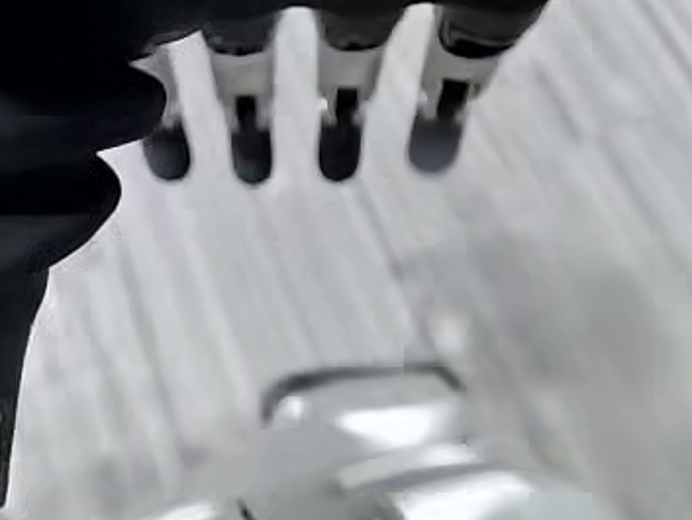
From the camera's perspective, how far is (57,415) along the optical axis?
61.6cm

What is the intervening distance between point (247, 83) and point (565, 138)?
53.1 centimetres

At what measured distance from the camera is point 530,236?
0.591 m

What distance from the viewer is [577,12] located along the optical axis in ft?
2.030

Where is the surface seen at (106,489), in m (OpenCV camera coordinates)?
(-0.247, 0.238, 0.598)

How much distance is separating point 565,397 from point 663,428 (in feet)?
0.256

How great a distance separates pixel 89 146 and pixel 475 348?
0.552 m

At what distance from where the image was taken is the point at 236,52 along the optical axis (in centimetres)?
11.1

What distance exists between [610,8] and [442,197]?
0.247m

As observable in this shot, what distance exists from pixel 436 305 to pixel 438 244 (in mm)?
59

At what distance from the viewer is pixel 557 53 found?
0.614 meters

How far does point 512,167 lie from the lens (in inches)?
23.68

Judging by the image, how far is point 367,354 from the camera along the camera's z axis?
0.587 metres

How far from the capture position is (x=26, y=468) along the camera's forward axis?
0.609 m

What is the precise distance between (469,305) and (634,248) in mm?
152

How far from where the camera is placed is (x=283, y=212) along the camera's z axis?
2.028 feet

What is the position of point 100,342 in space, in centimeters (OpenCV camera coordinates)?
(-26.6, 9.0, 62.2)

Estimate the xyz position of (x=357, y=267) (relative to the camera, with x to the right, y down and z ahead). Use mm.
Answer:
(10, 8, 603)
